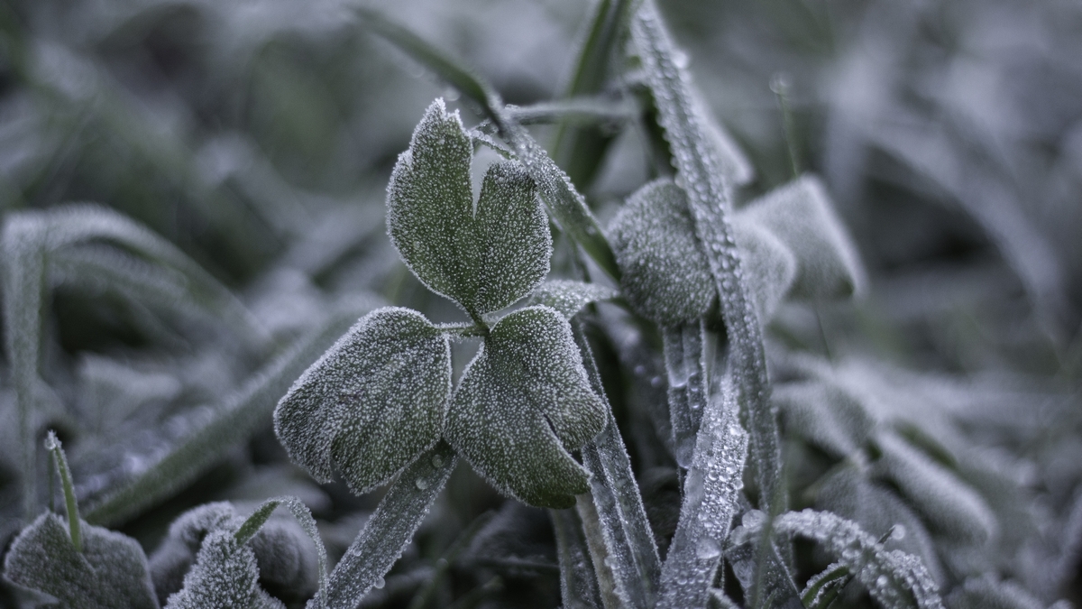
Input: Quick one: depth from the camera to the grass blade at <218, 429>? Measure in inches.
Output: 5.2
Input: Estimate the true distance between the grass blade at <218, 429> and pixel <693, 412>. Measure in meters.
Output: 0.065
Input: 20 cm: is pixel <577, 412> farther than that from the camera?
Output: nope
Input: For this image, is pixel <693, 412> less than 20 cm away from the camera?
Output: yep
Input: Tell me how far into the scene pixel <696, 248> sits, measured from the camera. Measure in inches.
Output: 4.5
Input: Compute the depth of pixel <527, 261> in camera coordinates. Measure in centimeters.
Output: 10.6
